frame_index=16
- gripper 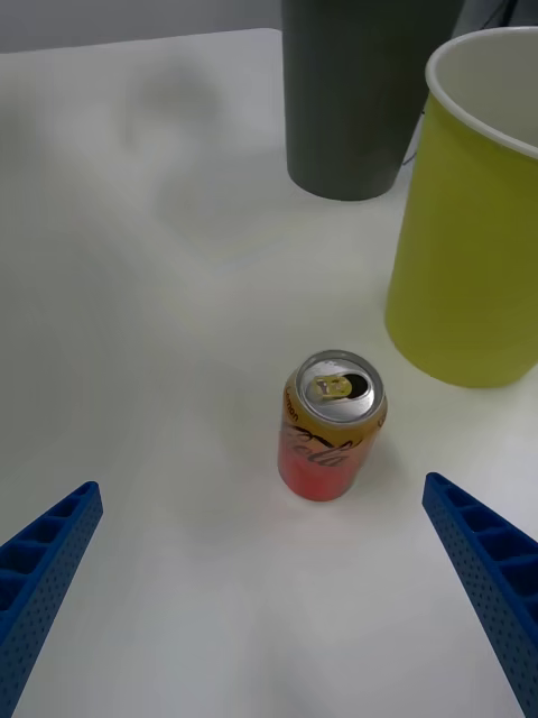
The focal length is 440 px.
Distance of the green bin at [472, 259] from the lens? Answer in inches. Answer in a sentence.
The green bin at [472, 259] sits about 12.2 inches away.
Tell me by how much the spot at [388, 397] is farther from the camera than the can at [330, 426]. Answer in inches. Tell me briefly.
Roughly 6.2 inches farther from the camera.
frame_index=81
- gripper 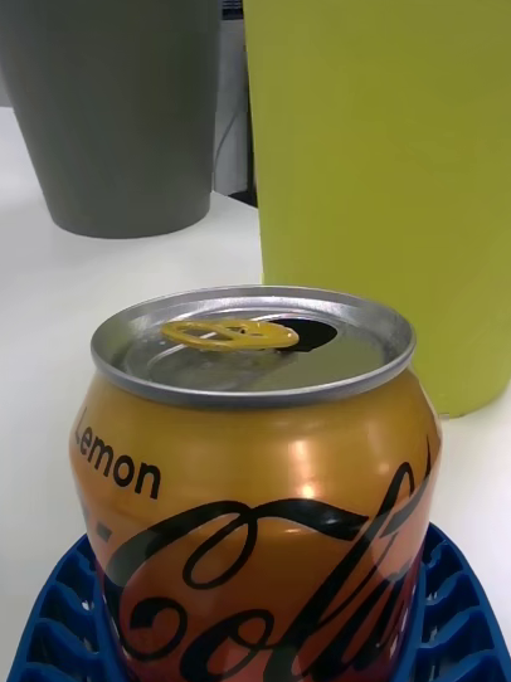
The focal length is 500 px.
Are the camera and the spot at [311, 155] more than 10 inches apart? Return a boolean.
false
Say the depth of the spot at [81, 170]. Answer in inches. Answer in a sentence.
I'd say 16.6 inches.
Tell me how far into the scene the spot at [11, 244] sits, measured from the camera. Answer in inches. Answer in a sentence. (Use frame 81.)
That's 17.8 inches.
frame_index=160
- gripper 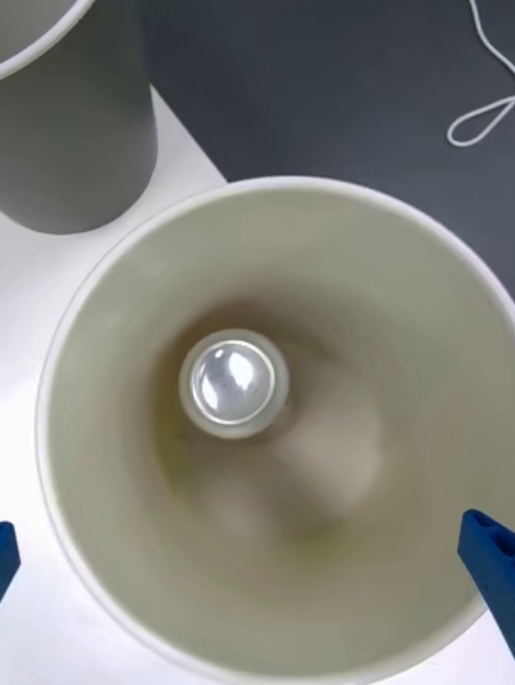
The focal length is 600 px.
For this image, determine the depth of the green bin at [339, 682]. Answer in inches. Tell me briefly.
Maybe 8.6 inches.
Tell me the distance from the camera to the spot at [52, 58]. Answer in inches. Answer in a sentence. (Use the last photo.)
It's roughly 11.5 inches from the lens.
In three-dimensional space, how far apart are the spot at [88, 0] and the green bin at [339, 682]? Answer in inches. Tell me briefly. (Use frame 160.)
Around 12.7 inches, point to point.
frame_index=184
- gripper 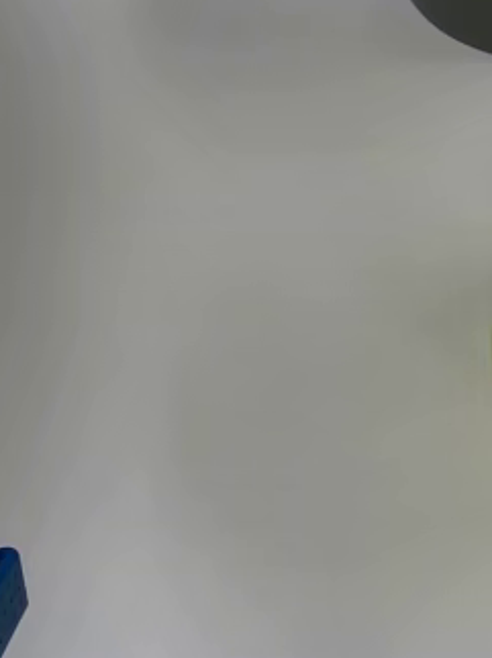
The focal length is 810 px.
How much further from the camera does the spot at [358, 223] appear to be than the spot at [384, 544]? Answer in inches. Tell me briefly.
3.3 inches more distance.
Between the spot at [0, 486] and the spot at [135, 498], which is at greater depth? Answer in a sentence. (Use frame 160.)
The farther one is the spot at [0, 486].
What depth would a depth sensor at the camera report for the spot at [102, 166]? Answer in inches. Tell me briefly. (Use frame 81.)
Maybe 16.4 inches.
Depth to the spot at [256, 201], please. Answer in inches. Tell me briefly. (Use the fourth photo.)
Looks like 19.6 inches.
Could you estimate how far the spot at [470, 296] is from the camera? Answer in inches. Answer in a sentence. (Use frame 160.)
The spot at [470, 296] sits about 10.2 inches away.
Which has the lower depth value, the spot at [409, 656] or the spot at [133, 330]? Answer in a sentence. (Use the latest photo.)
The spot at [409, 656] is nearer.
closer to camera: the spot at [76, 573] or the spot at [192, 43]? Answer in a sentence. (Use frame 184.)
The spot at [76, 573] sits closer.
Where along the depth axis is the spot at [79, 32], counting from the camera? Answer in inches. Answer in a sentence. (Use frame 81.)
I'd say 13.8 inches.
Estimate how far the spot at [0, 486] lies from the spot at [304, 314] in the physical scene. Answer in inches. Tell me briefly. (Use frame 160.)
About 11.3 inches apart.
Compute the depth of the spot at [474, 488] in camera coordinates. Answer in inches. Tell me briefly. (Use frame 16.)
Around 14.3 inches.
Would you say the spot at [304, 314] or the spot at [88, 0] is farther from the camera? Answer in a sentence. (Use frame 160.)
I think the spot at [304, 314].
